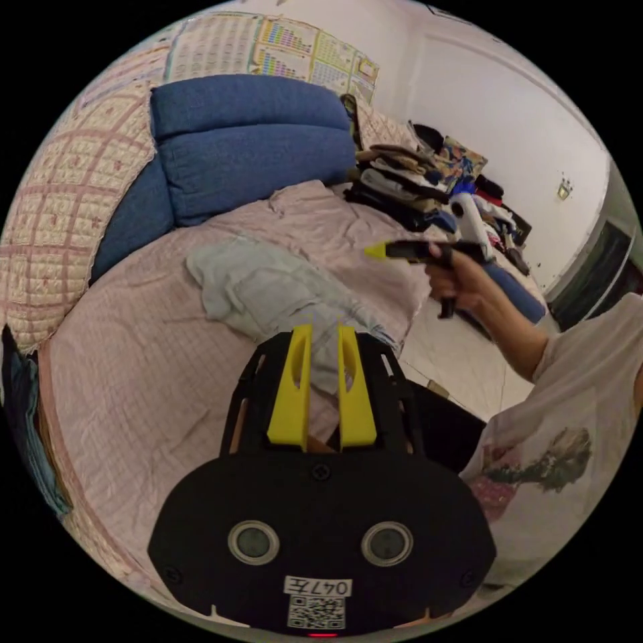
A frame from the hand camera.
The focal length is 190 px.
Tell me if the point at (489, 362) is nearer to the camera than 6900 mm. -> Yes.
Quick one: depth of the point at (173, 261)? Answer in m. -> 1.013 m.
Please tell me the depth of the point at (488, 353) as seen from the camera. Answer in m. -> 3.152 m.
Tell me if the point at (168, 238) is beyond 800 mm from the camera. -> Yes.
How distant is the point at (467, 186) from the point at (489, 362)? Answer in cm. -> 427.7 cm.
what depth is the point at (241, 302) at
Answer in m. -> 0.920 m.
